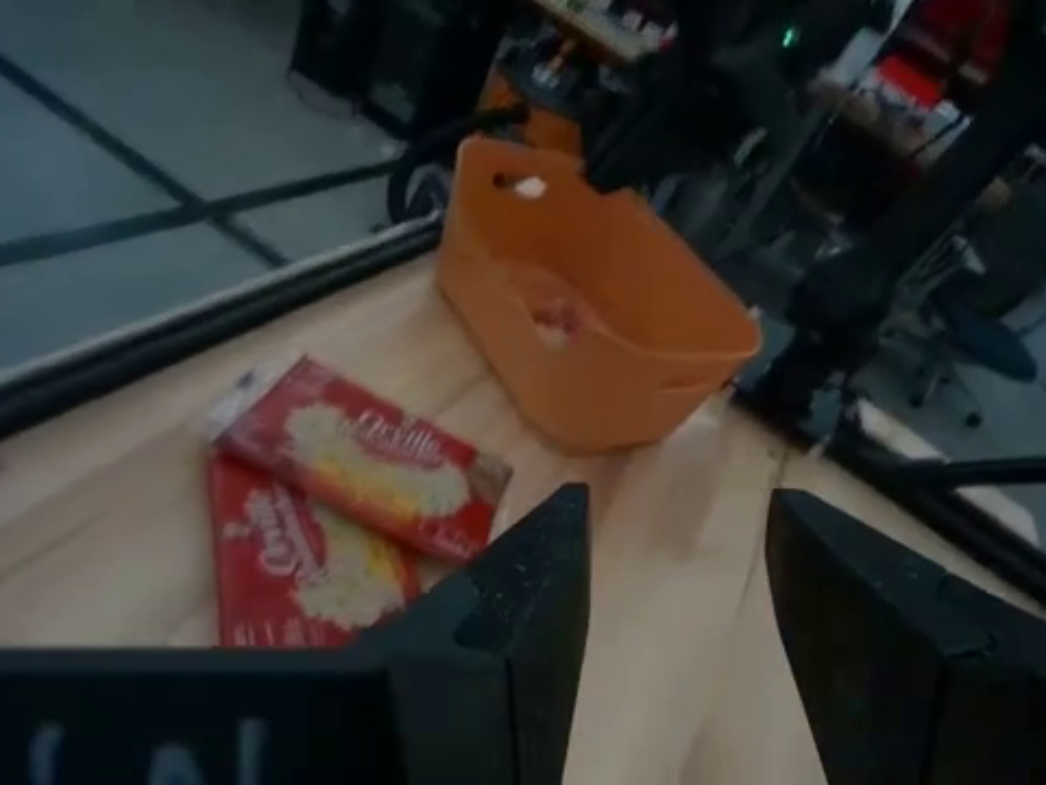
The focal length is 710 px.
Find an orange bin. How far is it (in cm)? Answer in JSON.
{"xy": [624, 373], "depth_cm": 49.0}
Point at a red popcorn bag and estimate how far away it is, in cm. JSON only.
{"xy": [303, 424], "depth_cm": 41.1}
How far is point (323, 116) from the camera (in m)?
2.62
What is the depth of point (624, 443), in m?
0.56
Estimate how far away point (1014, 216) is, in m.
3.12
